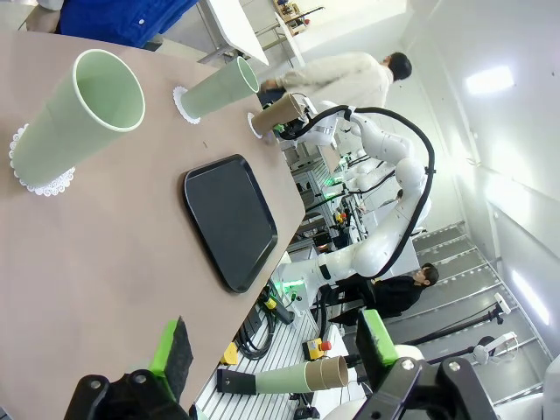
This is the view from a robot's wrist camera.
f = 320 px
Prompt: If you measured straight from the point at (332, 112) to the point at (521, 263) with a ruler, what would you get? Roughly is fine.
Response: The actual distance between the point at (332, 112) and the point at (521, 263) is close to 395 cm.

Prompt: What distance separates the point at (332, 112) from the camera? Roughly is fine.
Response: The range from the camera to the point at (332, 112) is 109 cm.

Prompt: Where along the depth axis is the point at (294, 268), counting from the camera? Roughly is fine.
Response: The depth of the point at (294, 268) is 114 cm.

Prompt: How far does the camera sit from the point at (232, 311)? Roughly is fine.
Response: The distance between the lens and the point at (232, 311) is 57 cm.

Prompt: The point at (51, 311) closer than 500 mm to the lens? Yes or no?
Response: Yes.

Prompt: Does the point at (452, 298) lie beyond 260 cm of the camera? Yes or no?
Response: Yes.

